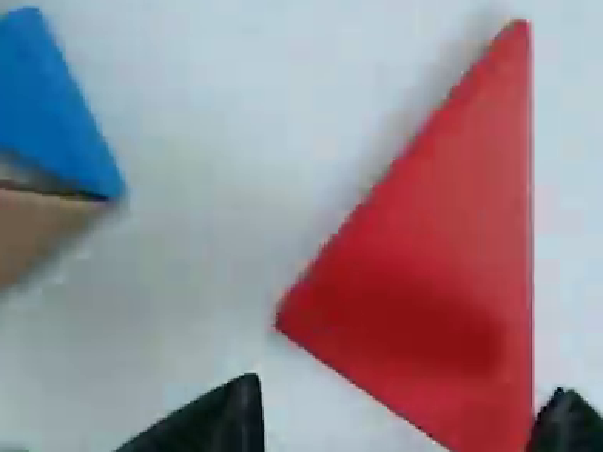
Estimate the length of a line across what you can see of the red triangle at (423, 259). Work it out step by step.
Real span ~ 4.3 cm
Edge pixels: (311, 260), (530, 259)
Apparent span = sqrt((530 - 311)**2 + (260 - 259)**2) = 219 px
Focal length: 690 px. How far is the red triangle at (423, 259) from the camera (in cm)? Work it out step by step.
Depth = focal length * real span / apparent span = 690 * 4.3 / 219 = 13.5 cm
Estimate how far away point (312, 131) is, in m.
0.13
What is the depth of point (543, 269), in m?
0.14
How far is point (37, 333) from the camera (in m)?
0.15
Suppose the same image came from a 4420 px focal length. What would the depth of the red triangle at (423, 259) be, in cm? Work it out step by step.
Depth = focal length * real span / apparent span = 4420 * 4.3 / 219 = 86.8 cm
